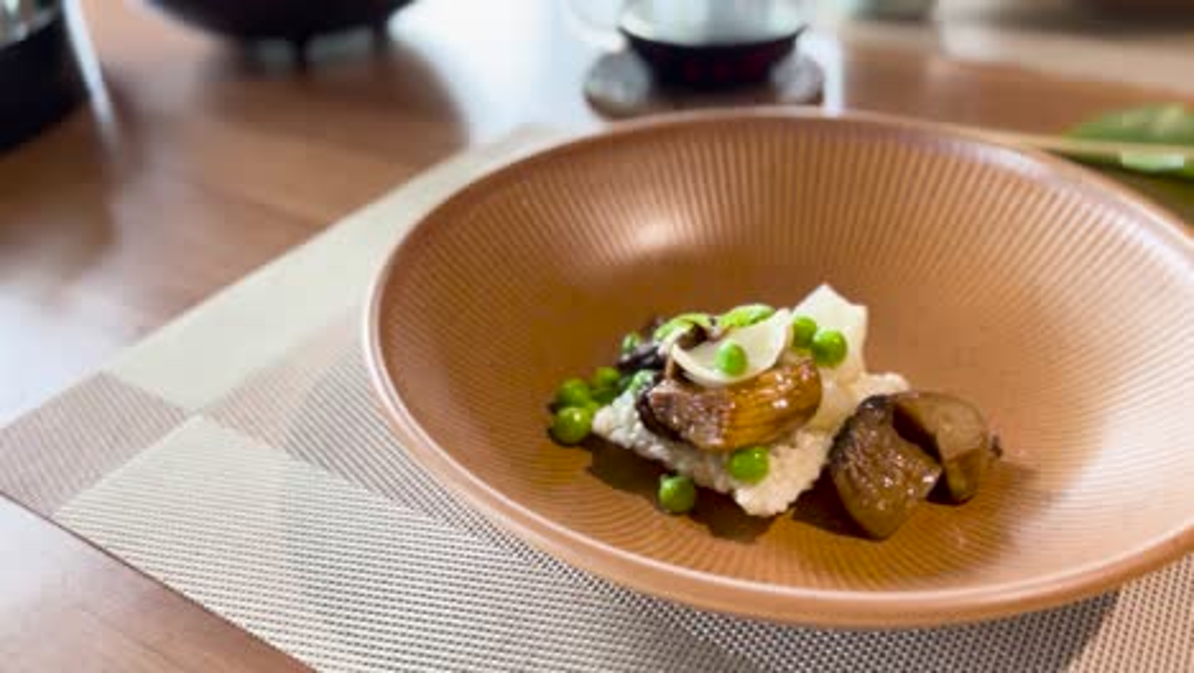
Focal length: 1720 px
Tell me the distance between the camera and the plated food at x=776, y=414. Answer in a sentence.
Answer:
The distance from the camera to the plated food at x=776, y=414 comes out to 0.413 m.
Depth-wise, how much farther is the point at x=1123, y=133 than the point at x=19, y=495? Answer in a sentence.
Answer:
The depth of the point at x=1123, y=133 exceeds that of the point at x=19, y=495 by 0.094 m.
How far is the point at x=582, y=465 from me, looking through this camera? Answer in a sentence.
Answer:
The picture puts the point at x=582, y=465 at a depth of 0.438 m.
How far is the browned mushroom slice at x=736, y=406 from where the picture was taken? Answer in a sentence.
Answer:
From the viewpoint of this photo, the browned mushroom slice at x=736, y=406 is 0.413 m away.
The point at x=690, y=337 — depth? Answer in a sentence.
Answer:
The point at x=690, y=337 appears at a camera distance of 0.432 m.
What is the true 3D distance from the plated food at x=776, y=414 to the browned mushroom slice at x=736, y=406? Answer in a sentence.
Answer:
The plated food at x=776, y=414 and the browned mushroom slice at x=736, y=406 sit about 0.010 m from each other.
